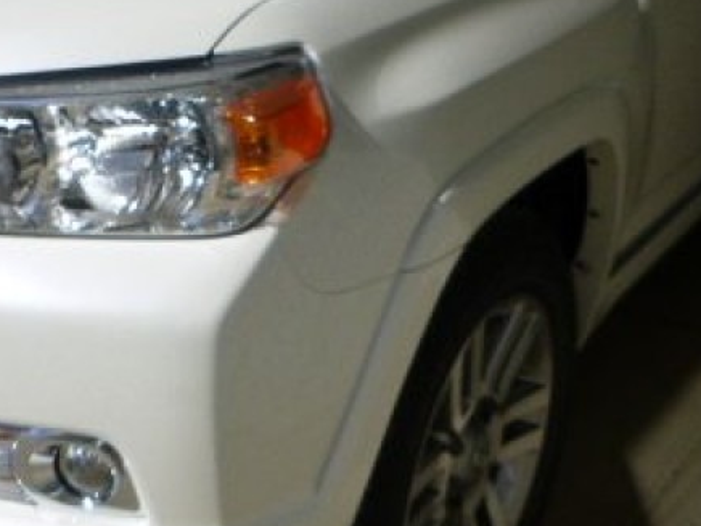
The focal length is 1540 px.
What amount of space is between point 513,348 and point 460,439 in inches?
7.5

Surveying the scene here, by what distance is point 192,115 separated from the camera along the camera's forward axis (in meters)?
2.01

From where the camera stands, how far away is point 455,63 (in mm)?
2305

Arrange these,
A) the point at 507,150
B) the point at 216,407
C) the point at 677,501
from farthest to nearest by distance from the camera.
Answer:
the point at 677,501
the point at 507,150
the point at 216,407

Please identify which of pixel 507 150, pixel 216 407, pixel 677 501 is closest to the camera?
pixel 216 407

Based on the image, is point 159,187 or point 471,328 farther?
point 471,328

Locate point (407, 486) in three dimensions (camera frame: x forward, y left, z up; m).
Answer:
(2.35, -0.08, -0.33)

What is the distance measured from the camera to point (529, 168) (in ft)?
8.00

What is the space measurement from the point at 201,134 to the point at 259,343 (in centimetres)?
28

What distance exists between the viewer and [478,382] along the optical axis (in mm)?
2563

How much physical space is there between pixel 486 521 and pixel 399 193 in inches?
32.6

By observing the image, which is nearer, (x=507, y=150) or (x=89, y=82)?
(x=89, y=82)

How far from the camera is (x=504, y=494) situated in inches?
110

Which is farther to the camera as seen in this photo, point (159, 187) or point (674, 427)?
point (674, 427)

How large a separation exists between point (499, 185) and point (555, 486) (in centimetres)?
119

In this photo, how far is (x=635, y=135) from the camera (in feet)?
9.66

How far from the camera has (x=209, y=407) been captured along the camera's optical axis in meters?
1.95

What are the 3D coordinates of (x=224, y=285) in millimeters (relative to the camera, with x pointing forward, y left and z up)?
(1944, 159, -29)

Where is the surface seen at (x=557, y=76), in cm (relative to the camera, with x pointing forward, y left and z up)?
(254, -33, 30)

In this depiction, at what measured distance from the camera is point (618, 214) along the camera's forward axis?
295 cm

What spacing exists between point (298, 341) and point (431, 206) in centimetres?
32

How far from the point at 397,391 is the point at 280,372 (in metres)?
0.27

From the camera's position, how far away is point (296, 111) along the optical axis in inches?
80.2
